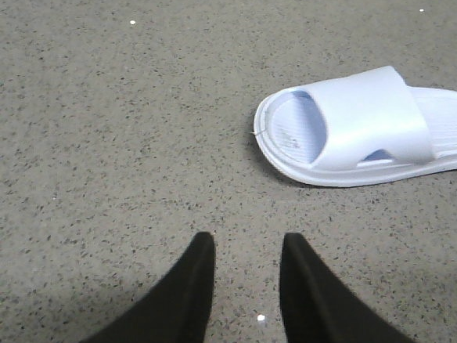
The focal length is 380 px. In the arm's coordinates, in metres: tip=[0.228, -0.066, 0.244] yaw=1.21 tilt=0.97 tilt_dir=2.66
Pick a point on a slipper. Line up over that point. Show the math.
Slipper: pixel (364, 128)
Going straight down, the gripper lands at: (198, 337)
Gap right in the picture ≈ 0.102 m
Gap up in the picture ≈ 0.135 m
Picture right, in the arm's axes = (cos(yaw), sin(yaw)) = (cos(1.21), sin(1.21)) = (0.353, 0.936)
Picture up, in the arm's axes = (-sin(yaw), cos(yaw)) = (-0.936, 0.353)
Move = gap right × picture right + gap up × picture up = 0.102 × (0.353, 0.936) + 0.135 × (-0.936, 0.353) = (-0.090, 0.143) m
New position = tip + move = (0.228, -0.066) + (-0.090, 0.143) = (0.138, 0.077) m
Length of the move = √((-0.090)² + 0.143²) = 0.169 m
Lined up to begin with (within 0.02 m)? 0.169 ≥ 0.02, so no
